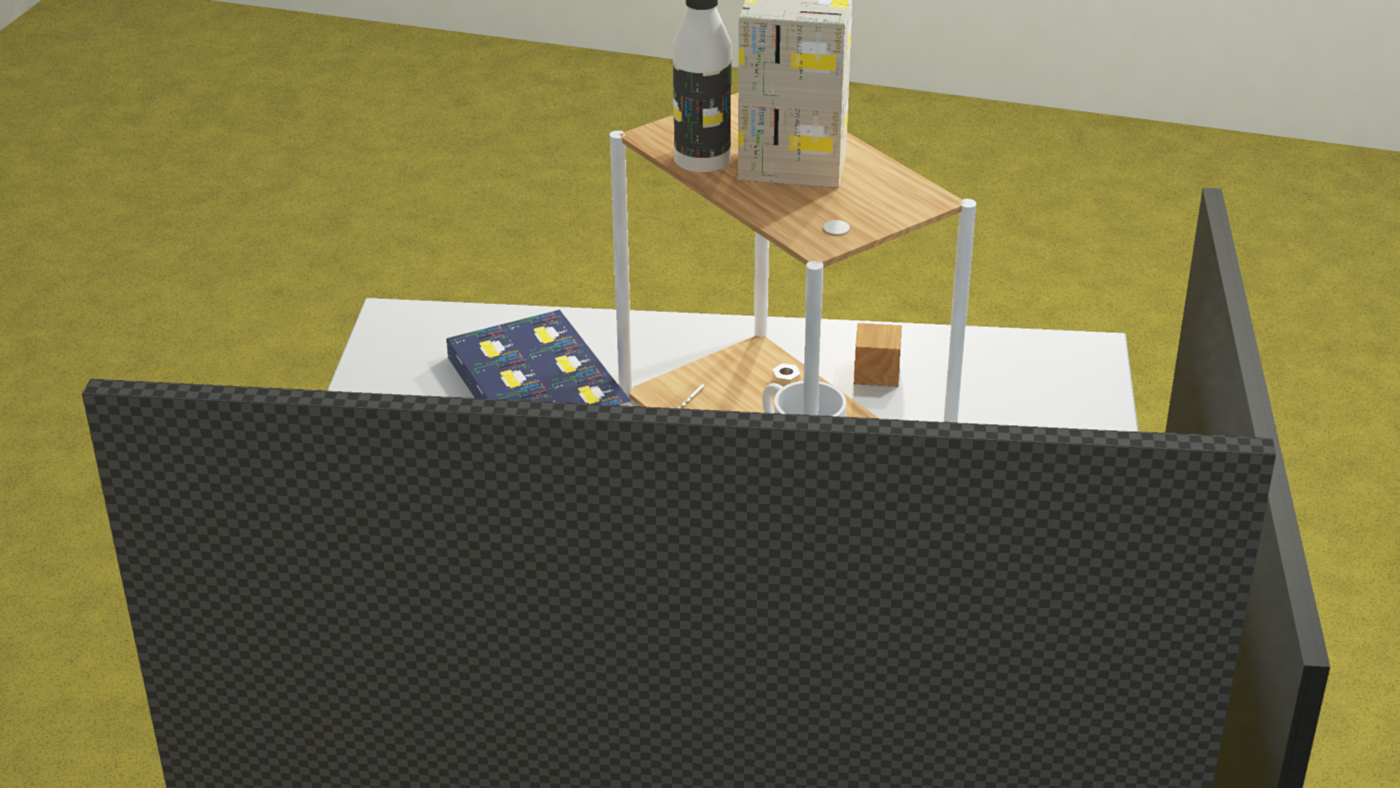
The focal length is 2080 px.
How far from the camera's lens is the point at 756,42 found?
187.5 cm

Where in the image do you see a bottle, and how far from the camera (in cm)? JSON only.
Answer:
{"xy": [702, 89], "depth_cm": 192.5}

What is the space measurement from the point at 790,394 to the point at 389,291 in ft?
6.52

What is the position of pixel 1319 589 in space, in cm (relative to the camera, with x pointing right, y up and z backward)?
(96.2, -30.3, -322.1)

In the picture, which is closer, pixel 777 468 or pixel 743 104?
pixel 777 468

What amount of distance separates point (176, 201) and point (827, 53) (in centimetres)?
264.1

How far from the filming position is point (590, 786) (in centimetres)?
174.7

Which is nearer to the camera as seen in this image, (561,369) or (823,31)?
(823,31)

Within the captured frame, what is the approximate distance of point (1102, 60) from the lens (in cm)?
445.8

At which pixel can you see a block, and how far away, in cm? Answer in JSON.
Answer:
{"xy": [877, 354], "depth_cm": 220.5}

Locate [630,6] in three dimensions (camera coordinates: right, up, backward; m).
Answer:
(-0.158, 0.880, -4.714)

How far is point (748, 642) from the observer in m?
1.64

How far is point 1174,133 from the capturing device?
4.45 m

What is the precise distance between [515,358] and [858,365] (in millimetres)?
368

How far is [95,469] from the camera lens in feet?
11.45

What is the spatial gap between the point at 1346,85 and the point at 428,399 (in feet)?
10.67

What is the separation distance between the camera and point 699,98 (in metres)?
1.93

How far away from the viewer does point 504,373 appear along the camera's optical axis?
7.235 ft

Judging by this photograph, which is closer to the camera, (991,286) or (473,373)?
(473,373)
